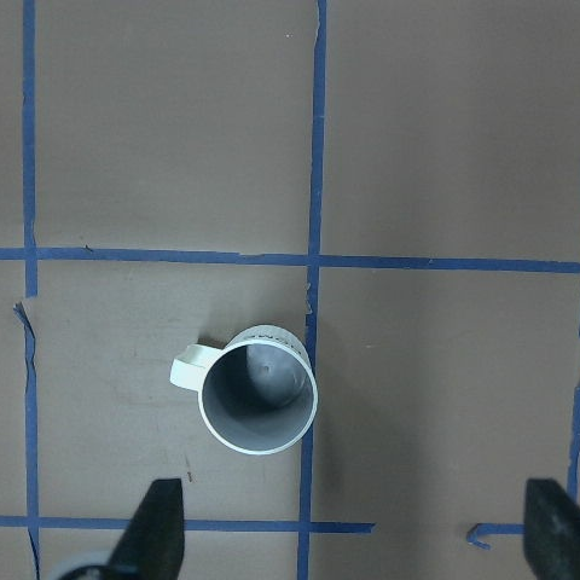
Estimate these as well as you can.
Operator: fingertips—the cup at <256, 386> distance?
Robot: 0.335 m.
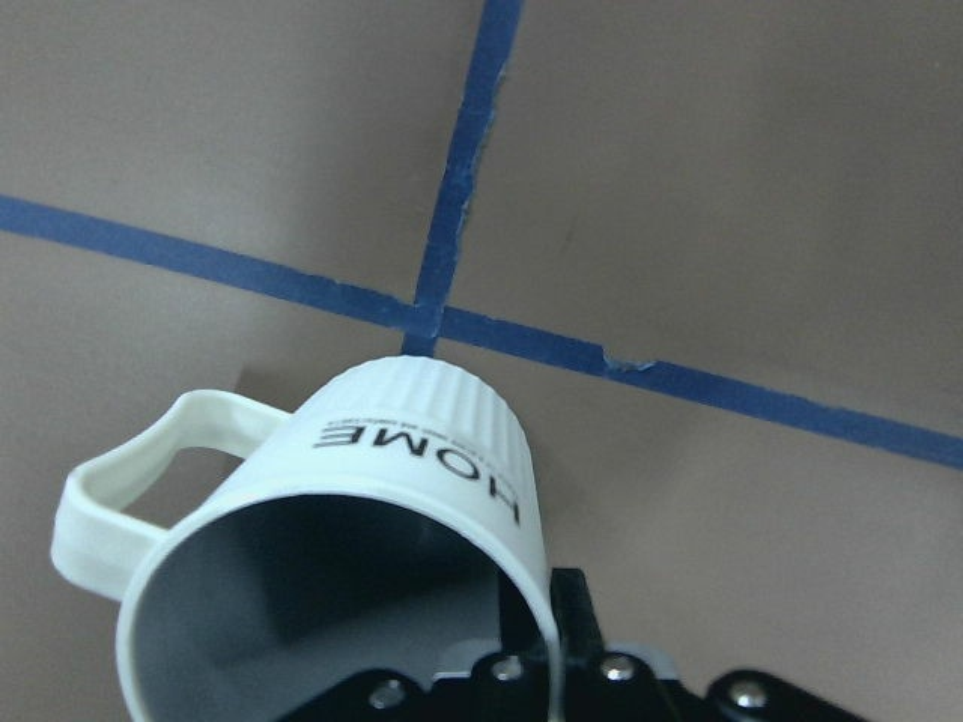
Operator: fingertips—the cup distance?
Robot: 0.071 m.
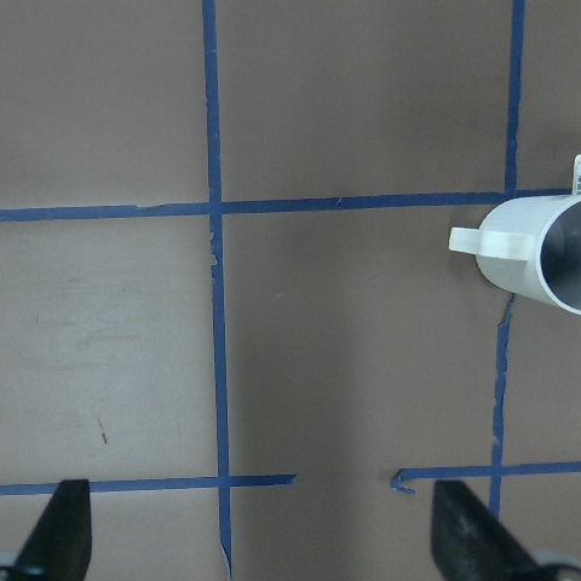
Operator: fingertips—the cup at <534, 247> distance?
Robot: 0.299 m.
